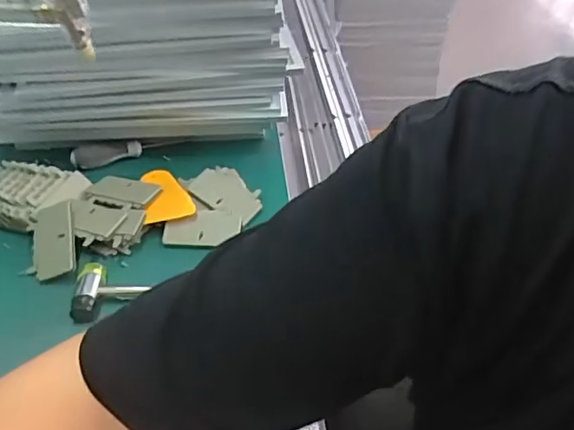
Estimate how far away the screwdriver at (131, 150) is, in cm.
73.5
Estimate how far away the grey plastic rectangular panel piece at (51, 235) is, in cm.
61.1
